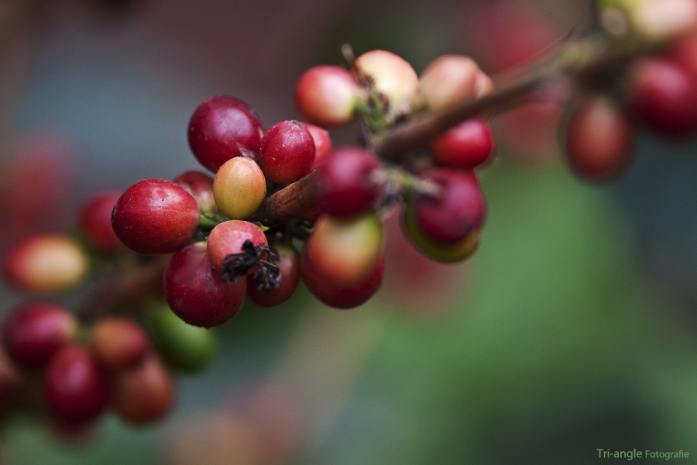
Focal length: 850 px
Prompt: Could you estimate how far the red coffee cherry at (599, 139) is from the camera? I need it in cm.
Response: 14.6

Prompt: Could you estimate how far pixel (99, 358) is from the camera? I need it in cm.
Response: 17.9

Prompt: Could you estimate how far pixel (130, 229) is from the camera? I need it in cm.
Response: 13.7

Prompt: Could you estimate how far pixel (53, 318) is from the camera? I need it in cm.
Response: 18.2

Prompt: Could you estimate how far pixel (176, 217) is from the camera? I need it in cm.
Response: 13.8

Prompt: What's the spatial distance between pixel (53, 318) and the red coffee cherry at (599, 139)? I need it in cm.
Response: 11.7

